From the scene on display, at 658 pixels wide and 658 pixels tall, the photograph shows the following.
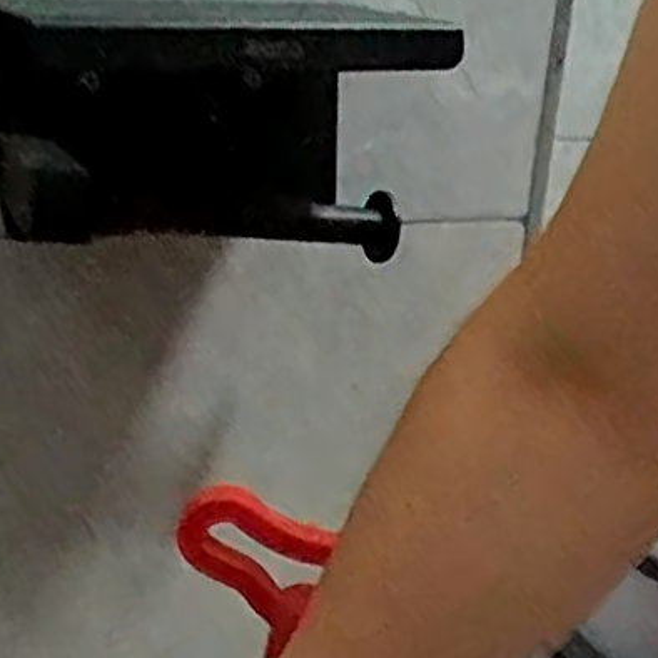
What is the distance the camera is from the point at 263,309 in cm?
48.2

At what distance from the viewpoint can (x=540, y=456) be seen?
299mm

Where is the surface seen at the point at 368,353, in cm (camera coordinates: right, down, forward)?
(2.0, 1.2, 51.6)

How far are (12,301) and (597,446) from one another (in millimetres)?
252

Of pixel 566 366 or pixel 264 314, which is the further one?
pixel 264 314

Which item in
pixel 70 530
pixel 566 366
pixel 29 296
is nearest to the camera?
pixel 566 366

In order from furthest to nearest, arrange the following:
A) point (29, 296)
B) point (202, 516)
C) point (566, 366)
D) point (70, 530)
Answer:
point (70, 530), point (29, 296), point (202, 516), point (566, 366)

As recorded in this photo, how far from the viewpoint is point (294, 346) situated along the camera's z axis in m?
0.50

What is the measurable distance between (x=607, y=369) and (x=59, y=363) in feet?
0.82

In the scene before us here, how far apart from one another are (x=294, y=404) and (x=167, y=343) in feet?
0.25

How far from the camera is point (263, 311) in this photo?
0.48 m

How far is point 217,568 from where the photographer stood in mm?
381

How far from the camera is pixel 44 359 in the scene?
0.45 m

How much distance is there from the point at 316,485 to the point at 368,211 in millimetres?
171

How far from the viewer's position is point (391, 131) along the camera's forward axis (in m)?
0.47

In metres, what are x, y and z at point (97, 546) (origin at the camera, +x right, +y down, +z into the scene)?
(-0.109, 0.103, 0.490)

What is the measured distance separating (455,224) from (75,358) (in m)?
0.19

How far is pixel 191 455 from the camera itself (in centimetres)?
49.1

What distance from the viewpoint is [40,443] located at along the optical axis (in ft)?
1.50

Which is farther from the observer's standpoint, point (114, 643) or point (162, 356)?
point (114, 643)

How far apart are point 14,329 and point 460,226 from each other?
21.2 centimetres

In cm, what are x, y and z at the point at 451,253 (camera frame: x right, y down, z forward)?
(6.1, -3.8, 51.1)

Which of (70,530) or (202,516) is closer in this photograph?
(202,516)
